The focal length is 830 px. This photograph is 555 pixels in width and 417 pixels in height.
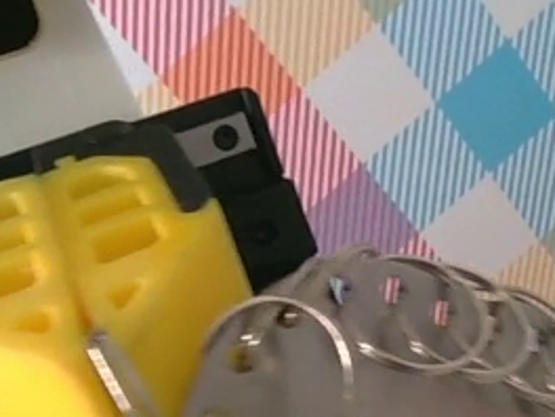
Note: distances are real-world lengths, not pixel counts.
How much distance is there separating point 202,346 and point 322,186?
0.647m

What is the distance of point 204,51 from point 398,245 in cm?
24.8

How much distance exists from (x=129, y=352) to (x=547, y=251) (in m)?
0.751

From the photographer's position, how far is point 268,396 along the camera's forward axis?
122 millimetres

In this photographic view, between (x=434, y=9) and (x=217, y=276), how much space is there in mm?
659

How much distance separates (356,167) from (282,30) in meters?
0.136

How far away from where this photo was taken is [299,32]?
738 mm

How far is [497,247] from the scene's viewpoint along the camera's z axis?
79.6cm

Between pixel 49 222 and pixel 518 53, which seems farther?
pixel 518 53

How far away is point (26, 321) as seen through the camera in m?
0.118

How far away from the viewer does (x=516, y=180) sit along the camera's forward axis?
0.783m

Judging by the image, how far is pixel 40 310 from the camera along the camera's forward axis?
0.118m

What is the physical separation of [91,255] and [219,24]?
62.4 cm

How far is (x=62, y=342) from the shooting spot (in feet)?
0.366

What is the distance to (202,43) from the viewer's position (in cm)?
73.4

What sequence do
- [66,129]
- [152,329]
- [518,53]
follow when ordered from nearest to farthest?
[152,329] → [66,129] → [518,53]

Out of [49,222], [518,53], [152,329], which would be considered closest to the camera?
[152,329]

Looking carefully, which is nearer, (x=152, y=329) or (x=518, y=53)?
(x=152, y=329)

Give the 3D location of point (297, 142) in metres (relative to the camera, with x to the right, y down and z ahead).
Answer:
(0.020, -0.058, 0.757)

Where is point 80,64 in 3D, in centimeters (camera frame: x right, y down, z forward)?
(-4.1, -3.0, 18.6)

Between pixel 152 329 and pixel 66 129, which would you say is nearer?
pixel 152 329

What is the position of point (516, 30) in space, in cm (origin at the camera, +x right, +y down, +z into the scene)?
(21.9, -16.2, 75.4)

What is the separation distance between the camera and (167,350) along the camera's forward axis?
117 mm
